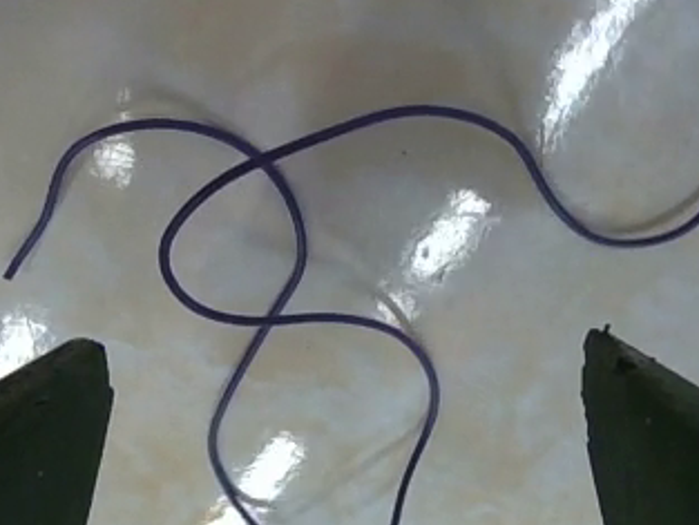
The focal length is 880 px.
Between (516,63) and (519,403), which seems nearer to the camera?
(516,63)

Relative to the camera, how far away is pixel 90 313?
0.187 meters

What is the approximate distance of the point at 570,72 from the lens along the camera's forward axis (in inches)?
6.41

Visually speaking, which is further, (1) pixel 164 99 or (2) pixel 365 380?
(2) pixel 365 380

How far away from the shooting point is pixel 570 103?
16.6cm

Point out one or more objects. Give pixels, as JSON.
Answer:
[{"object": "single dark blue cable", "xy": [278, 320]}]

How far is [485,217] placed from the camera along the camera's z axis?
17.8 centimetres

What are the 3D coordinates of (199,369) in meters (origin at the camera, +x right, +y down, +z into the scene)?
(-0.033, 0.024, 0.195)

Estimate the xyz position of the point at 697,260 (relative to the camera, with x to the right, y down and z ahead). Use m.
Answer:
(0.073, -0.001, 0.183)

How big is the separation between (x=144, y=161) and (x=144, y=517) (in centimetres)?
9.5

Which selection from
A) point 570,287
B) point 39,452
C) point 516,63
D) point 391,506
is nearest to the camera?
point 39,452

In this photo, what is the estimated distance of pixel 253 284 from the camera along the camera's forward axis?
18.4 centimetres

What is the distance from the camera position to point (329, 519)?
0.715 ft

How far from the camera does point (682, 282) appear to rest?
0.186 meters

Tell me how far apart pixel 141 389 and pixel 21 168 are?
0.057 metres

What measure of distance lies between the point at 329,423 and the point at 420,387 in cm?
2.3

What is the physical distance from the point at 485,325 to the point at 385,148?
0.047 metres

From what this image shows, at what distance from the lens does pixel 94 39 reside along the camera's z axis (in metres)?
0.158
